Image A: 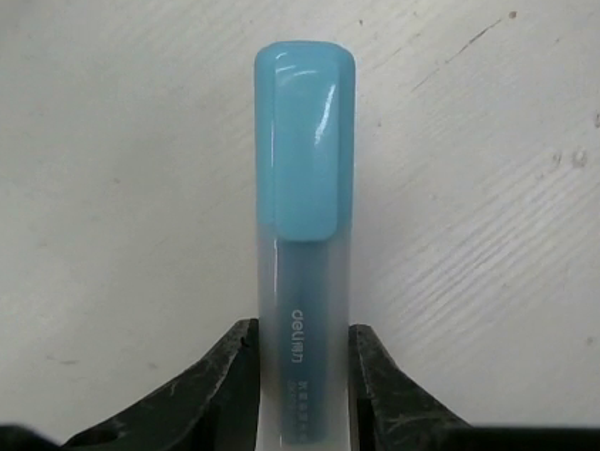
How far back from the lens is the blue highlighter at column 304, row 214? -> about 129 mm
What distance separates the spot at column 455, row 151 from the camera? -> about 200 mm
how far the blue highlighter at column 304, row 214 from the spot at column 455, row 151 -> about 93 mm
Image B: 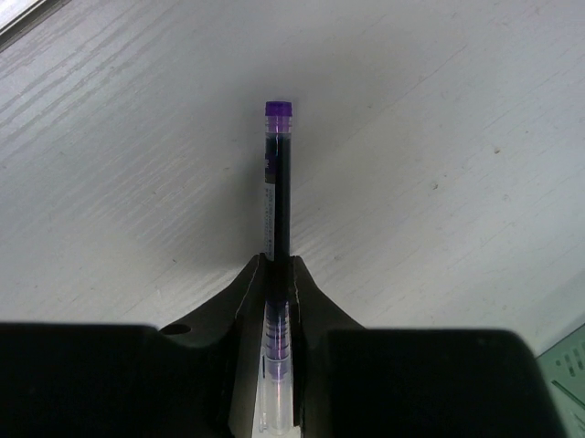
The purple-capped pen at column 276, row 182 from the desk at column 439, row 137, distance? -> about 78 mm
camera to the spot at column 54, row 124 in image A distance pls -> about 214 mm
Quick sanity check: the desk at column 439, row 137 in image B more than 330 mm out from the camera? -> no
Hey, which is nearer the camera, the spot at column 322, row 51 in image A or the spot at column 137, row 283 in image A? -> the spot at column 322, row 51 in image A
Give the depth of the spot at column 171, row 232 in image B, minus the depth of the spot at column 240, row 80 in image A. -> -65 mm
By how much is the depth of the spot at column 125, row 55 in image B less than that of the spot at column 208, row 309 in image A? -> 96 mm
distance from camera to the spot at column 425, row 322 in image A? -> about 206 mm
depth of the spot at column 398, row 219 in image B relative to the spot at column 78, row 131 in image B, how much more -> about 43 mm
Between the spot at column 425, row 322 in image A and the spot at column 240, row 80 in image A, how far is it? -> about 111 mm
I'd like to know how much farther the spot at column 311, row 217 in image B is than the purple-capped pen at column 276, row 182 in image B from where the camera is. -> about 23 mm
